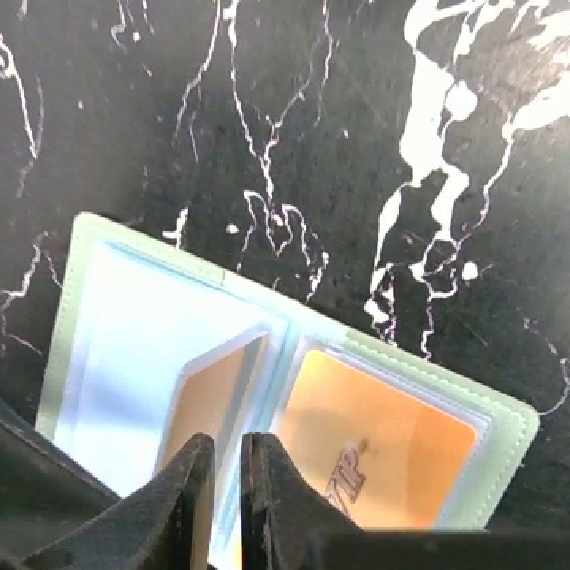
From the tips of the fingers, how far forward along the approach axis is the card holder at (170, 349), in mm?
Approx. 59mm.
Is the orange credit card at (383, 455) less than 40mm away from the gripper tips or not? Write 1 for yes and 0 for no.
0
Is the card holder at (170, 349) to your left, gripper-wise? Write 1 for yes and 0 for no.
1
